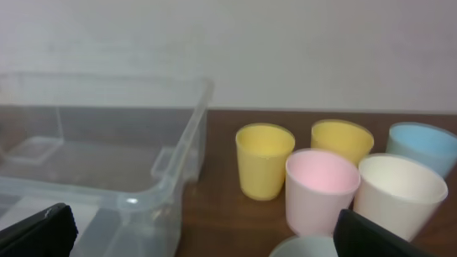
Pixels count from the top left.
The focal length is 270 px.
### Does a rightward nudge carry the pink cup toward the centre or away from the centre of the image?
A: away from the centre
B: toward the centre
A

### Is the blue bowl at x=420, y=142 less or more of a hazard to an arm working on the left side of the view than to one on the right?
A: less
B: more
A

### Would at least one of these be false in the camera view: 'the pink cup is right of the gripper', 'the gripper is left of the pink cup'?
A: no
B: yes
A

